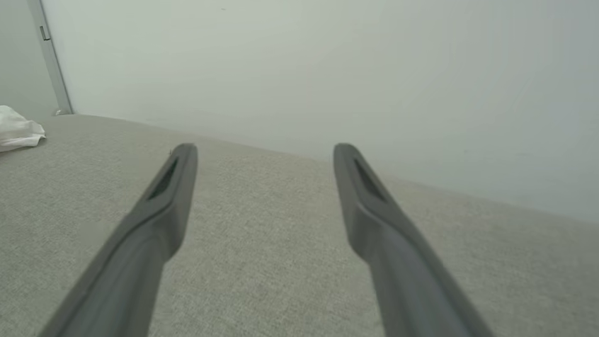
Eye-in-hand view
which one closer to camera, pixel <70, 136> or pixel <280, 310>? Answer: Pixel <280, 310>.
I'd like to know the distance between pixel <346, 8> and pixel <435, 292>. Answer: 51.6 cm.
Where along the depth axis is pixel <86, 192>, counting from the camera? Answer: 34.0 cm.
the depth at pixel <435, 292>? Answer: 6.8 cm.
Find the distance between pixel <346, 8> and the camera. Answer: 50.9 cm.
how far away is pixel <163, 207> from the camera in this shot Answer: 8.2 cm.
